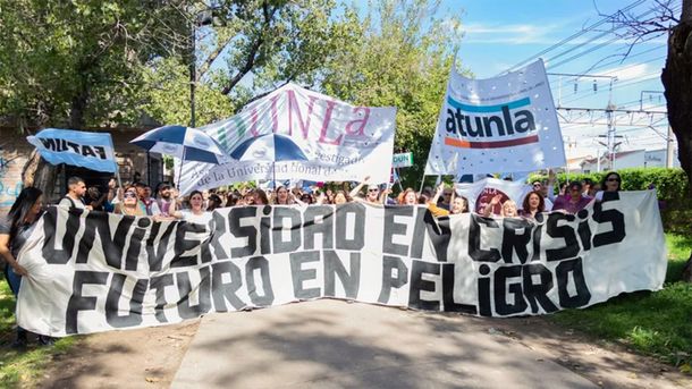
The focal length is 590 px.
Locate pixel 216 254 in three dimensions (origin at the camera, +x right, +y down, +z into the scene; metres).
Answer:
(-1.56, 0.72, 7.10)

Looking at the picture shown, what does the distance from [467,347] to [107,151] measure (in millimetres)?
5206

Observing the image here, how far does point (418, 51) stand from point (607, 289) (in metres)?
23.7

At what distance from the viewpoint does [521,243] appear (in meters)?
7.43

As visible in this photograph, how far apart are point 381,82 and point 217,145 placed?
1951 cm

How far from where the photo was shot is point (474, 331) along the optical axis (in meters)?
6.43

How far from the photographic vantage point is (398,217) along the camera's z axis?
7570mm

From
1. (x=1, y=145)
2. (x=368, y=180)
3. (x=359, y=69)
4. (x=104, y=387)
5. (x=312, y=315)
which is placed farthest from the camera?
(x=359, y=69)

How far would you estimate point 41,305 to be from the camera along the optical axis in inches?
230

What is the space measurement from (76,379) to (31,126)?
493 inches

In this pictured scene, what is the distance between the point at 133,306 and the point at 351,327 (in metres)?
2.39

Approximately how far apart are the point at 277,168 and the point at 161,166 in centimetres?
1502

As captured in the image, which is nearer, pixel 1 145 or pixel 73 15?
pixel 73 15

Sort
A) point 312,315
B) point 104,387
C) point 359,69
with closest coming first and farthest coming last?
point 104,387
point 312,315
point 359,69

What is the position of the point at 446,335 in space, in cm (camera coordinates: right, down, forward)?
(106, 149, 623)

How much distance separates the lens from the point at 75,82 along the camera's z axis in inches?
384

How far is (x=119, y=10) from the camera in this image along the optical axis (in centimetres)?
872

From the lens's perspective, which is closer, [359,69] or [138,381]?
[138,381]

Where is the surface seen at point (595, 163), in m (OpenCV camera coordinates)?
(29.08, -3.58, 68.88)

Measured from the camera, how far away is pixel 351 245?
24.8ft

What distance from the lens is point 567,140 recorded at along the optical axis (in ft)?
210

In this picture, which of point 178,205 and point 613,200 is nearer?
point 613,200

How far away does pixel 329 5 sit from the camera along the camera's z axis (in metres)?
17.4
